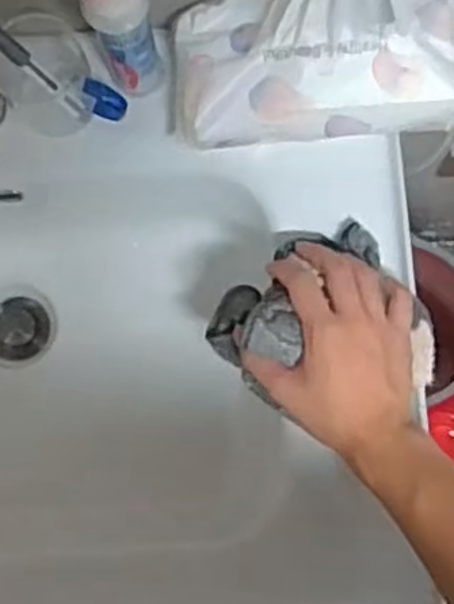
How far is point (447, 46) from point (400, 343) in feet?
0.724

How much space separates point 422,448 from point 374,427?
0.114 feet

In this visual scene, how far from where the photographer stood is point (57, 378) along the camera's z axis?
0.793 meters

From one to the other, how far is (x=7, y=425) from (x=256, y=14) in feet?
1.433

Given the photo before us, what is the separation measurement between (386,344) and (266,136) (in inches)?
7.82

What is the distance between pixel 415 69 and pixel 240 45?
0.129 m

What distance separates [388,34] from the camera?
1.902 feet

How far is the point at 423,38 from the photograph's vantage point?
593mm

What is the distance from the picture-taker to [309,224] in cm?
66.1

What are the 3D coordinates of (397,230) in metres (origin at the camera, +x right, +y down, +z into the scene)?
(0.133, -0.056, 0.648)

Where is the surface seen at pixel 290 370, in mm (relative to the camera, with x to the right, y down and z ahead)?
(45, 47, 591)

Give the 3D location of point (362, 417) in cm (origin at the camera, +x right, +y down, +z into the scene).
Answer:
(9.1, 7.7, 56.5)

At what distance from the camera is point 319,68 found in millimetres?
593

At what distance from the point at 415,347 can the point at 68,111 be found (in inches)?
13.11

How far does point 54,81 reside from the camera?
2.109 feet

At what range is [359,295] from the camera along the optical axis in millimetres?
586

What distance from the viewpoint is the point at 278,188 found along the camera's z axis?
67.0cm

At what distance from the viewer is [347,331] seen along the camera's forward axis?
568 millimetres
